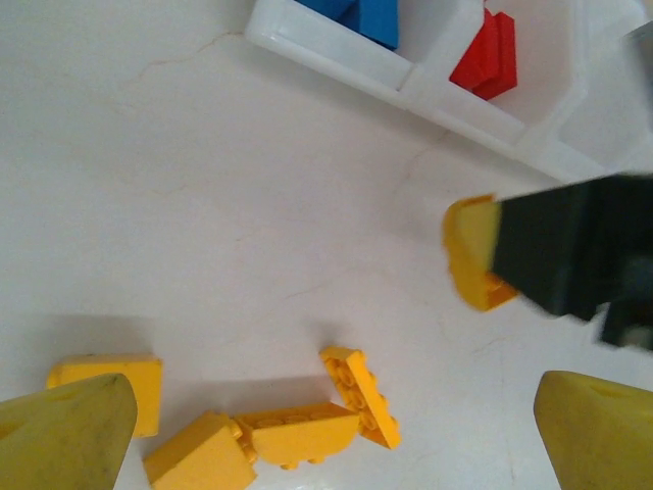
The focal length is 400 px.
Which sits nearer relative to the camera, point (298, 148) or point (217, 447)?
point (217, 447)

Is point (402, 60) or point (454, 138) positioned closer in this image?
point (402, 60)

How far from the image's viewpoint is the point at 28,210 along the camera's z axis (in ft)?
0.604

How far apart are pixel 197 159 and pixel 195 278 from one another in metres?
0.067

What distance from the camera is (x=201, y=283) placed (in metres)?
0.220

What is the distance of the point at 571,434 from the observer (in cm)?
8.1

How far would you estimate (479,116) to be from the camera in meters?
0.297

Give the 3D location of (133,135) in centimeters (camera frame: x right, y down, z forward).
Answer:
(-10.3, -5.8, 21.1)

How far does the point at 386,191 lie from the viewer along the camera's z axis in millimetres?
295

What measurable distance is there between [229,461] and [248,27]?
0.738 feet

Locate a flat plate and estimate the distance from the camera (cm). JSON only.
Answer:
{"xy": [362, 396], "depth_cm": 23.4}

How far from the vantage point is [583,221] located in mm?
159

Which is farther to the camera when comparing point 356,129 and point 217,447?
point 356,129

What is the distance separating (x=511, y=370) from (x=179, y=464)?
0.279m

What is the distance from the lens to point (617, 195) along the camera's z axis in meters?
0.153

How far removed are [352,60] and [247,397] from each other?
0.686ft

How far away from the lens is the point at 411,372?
286mm

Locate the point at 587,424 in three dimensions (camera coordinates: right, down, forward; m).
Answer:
(0.050, 0.034, 0.076)
